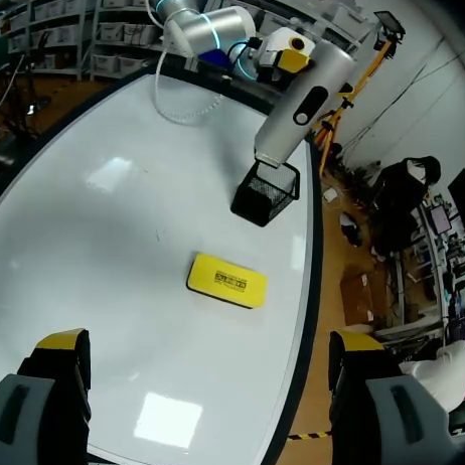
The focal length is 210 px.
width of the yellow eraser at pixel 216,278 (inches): 2
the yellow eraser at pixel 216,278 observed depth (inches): 11
